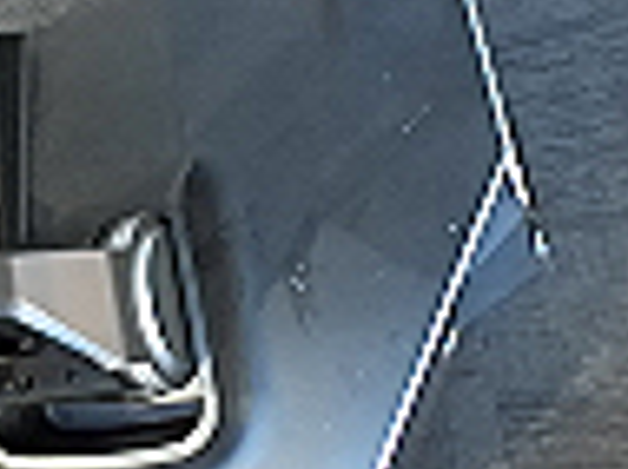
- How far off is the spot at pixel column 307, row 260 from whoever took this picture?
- ~0.424 m
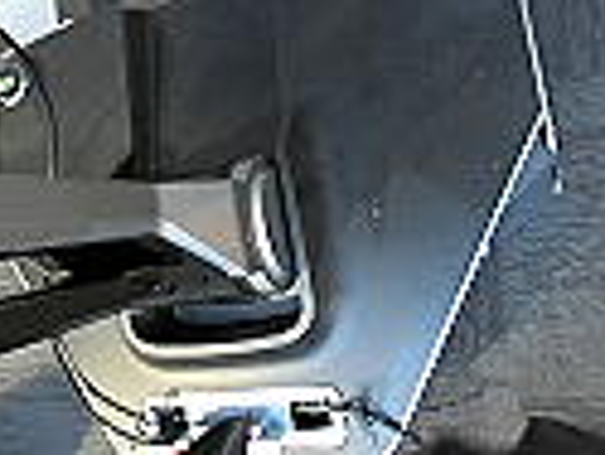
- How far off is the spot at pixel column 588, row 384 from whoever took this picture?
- ~0.605 m
